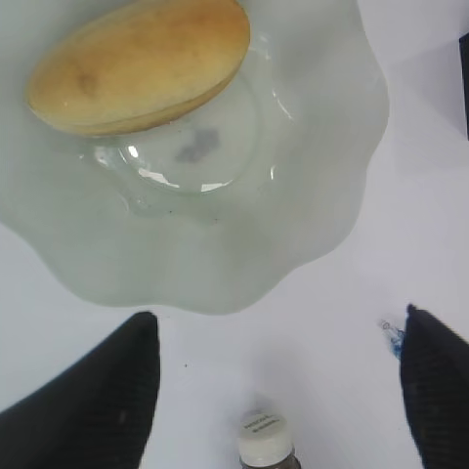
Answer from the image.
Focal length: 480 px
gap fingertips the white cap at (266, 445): 18.5 centimetres.
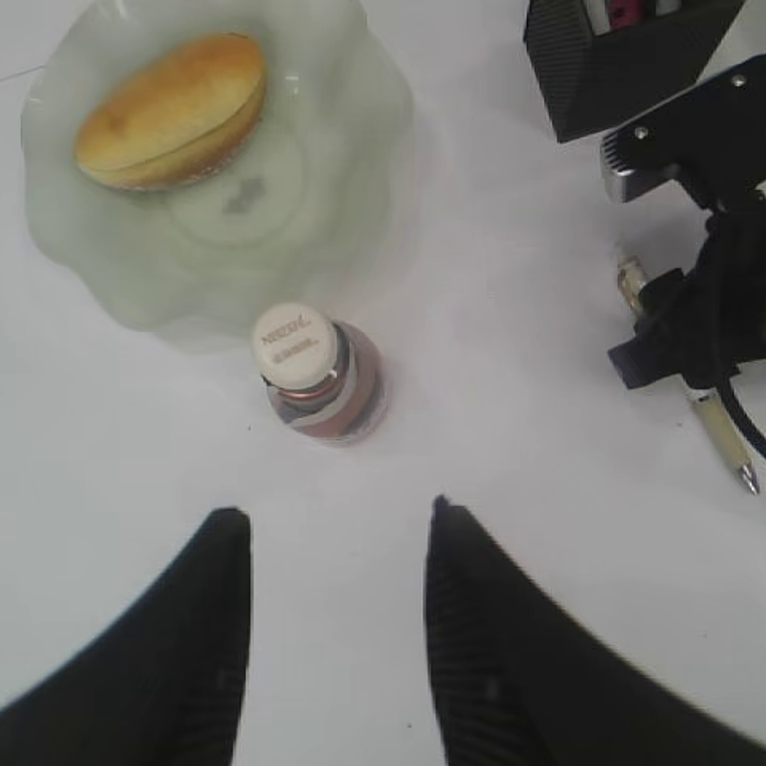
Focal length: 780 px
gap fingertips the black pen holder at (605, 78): 34.8 centimetres.
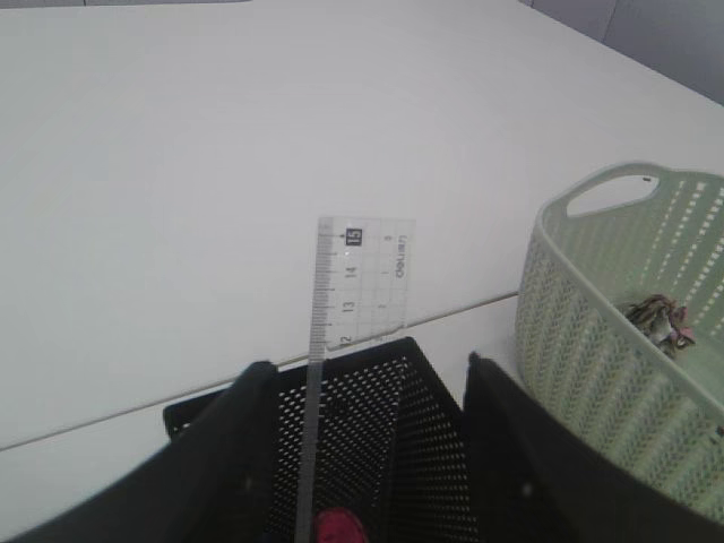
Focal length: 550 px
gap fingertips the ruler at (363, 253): 4.5 centimetres.
